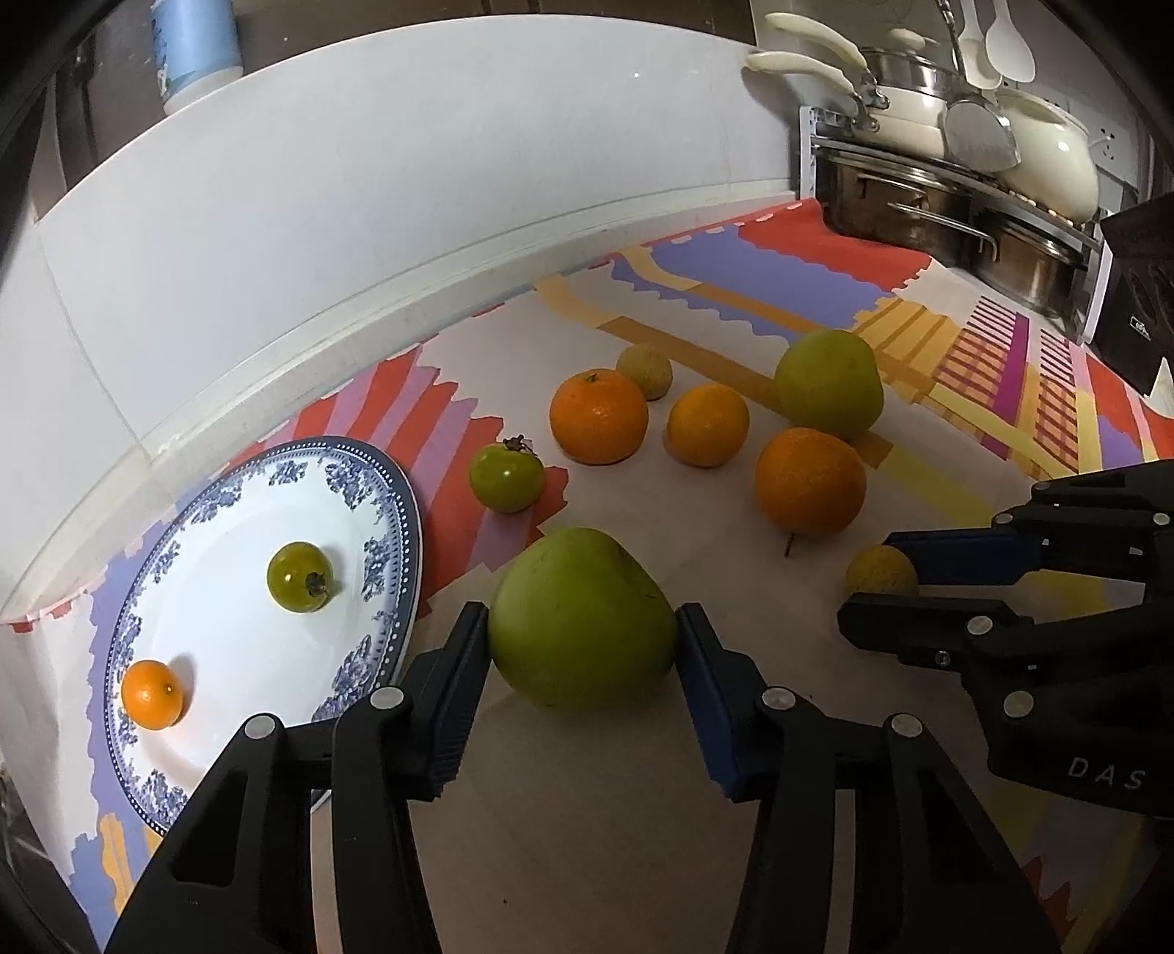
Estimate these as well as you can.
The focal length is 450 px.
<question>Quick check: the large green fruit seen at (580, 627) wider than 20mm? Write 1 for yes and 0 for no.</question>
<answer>1</answer>
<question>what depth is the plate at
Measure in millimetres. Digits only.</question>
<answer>159</answer>
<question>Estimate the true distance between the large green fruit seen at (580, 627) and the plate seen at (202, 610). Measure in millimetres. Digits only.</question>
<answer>201</answer>
